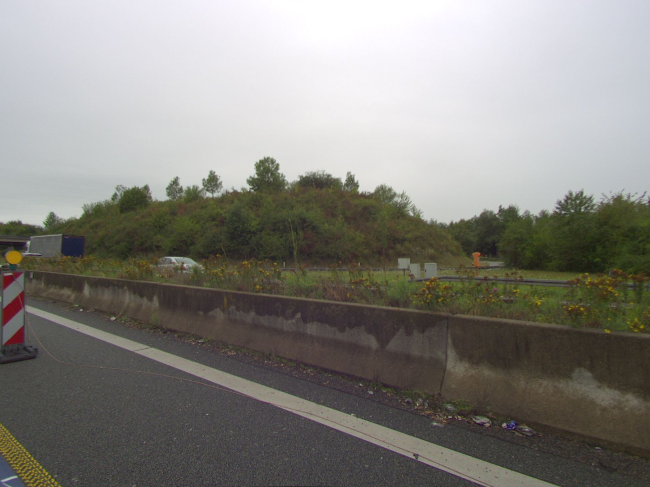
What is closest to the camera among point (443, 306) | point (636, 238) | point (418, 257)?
point (443, 306)

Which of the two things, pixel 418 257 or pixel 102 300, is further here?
pixel 418 257

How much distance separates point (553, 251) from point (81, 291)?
43500 mm

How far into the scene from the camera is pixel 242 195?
74.3 m

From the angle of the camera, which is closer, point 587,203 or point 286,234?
point 587,203

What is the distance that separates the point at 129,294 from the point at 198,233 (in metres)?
54.4

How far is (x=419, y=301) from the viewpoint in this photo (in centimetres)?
520

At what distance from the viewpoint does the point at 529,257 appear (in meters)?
44.0

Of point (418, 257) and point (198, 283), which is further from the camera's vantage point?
point (418, 257)

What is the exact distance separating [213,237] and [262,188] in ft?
65.7

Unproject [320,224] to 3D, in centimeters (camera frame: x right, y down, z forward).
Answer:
(-70, -271, 5942)

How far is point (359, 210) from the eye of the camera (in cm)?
6975

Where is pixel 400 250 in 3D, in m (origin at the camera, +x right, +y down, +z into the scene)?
(11.51, 0.98, 63.69)

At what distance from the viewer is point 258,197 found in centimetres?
6729

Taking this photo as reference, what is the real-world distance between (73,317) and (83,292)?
181 centimetres

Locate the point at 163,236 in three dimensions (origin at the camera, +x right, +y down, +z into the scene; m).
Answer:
(-26.08, -1.14, 63.90)

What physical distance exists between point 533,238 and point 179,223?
46402mm

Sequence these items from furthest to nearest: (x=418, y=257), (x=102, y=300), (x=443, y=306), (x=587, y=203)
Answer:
(x=418, y=257), (x=587, y=203), (x=102, y=300), (x=443, y=306)

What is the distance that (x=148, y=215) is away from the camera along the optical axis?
77094mm

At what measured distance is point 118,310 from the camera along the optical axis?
866 cm

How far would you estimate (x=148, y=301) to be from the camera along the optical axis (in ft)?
26.4

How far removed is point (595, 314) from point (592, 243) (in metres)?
40.0

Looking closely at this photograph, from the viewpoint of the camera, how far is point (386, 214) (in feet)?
201
